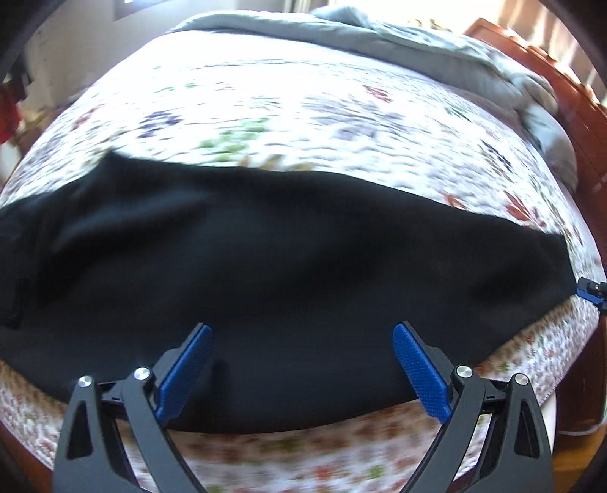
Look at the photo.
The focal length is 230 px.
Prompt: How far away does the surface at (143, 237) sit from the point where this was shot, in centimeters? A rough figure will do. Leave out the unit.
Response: 14

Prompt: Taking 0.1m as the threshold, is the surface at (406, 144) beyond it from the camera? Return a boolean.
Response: true

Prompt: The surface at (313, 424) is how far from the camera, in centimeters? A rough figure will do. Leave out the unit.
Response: 11

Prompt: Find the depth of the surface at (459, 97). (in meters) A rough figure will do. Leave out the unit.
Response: 0.47

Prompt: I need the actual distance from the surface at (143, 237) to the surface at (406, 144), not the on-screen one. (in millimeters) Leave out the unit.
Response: 305

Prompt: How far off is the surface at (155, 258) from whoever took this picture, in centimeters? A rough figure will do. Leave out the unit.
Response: 14

